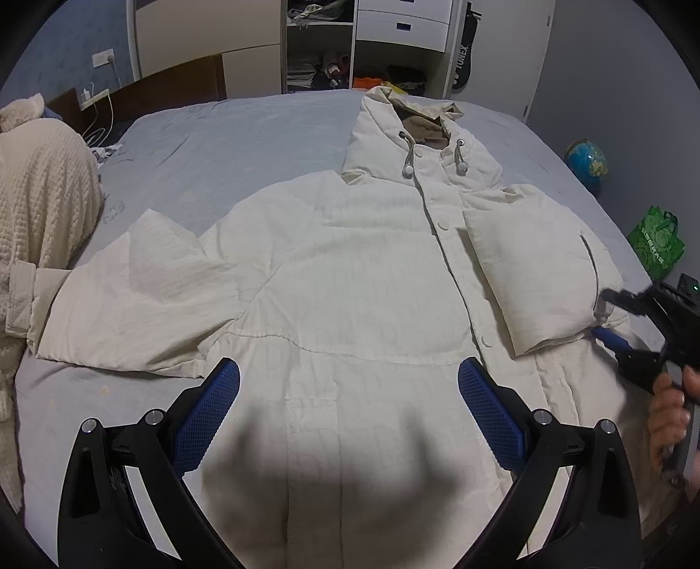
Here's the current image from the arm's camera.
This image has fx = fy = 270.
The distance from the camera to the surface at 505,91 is 1.560 meters.
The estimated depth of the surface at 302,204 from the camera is 0.319 meters.
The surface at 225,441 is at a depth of 0.149 meters.
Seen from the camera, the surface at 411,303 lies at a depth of 0.260 meters.
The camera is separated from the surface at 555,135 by 1.475 meters.
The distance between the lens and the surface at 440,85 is 1.202 meters.
